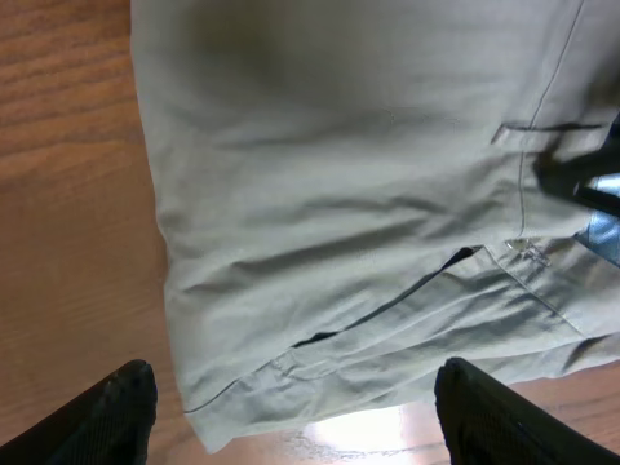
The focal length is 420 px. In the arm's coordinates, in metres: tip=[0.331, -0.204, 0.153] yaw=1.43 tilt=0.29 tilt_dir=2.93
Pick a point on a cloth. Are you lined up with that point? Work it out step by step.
Cloth: at (350, 116)
Going straight down, the gripper lands at: (291, 266)
Gap right in the picture ~ 0.027 m
Gap up in the picture ~ 0.069 m
Picture right, in the arm's axes = (cos(yaw), sin(yaw)) = (cos(1.43), sin(1.43)) = (0.140, 0.990)
Picture up, in the arm's axes = (-sin(yaw), cos(yaw)) = (-0.990, 0.140)
Move = gap right * picture right + gap up * picture up = 0.027 * (0.140, 0.990) + 0.069 * (-0.990, 0.140) = (-0.065, 0.036) m
New position = tip + move = (0.331, -0.204) + (-0.065, 0.036) = (0.266, -0.168) m
Distance to move = sqrt((-0.065)**2 + 0.036**2) = 0.074 m
Lined up (within 0.02 m)? 0.074 >= 0.02, so no
